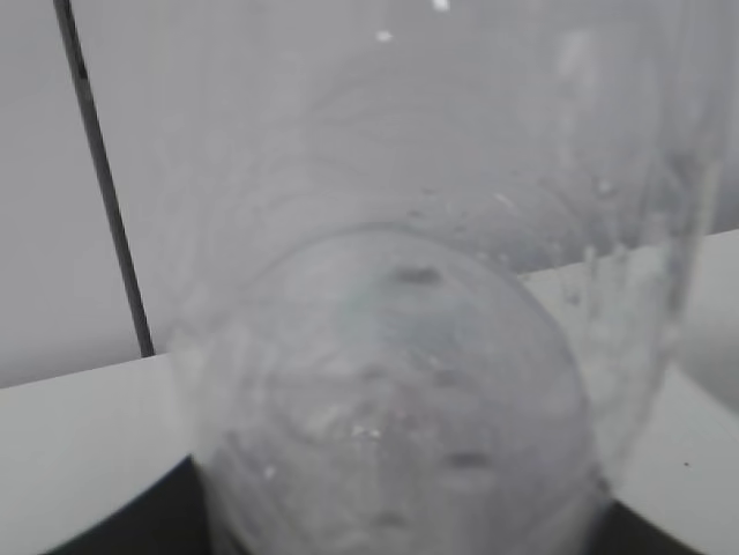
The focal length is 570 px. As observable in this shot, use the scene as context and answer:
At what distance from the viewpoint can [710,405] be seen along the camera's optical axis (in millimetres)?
295

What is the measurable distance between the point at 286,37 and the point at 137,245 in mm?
140

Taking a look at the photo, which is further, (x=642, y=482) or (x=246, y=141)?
(x=246, y=141)

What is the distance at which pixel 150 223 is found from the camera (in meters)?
0.31

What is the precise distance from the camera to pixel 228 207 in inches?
12.28

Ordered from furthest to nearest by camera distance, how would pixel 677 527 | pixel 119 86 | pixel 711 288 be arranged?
pixel 711 288 > pixel 119 86 > pixel 677 527

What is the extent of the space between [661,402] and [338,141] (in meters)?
0.22

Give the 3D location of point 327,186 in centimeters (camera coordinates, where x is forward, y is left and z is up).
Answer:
(31.8, 2.4, 4.0)

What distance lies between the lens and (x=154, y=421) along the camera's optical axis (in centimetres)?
28.9

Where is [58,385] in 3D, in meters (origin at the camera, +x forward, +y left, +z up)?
(0.317, 0.172, -0.070)

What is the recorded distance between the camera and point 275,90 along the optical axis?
0.981 ft

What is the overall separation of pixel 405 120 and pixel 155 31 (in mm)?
136

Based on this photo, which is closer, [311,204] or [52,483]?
[52,483]

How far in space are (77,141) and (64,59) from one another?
0.130 ft

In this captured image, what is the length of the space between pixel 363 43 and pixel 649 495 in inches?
10.09

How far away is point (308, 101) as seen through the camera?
1.000 feet

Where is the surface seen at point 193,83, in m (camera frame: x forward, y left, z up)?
(0.287, 0.089, 0.088)

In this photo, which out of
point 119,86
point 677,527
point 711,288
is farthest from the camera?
point 711,288

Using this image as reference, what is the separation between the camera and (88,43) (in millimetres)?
265

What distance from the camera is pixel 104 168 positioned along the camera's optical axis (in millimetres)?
298

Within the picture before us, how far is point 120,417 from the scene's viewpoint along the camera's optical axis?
0.29m

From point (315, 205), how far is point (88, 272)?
13.2 centimetres

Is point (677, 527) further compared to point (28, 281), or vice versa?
point (28, 281)
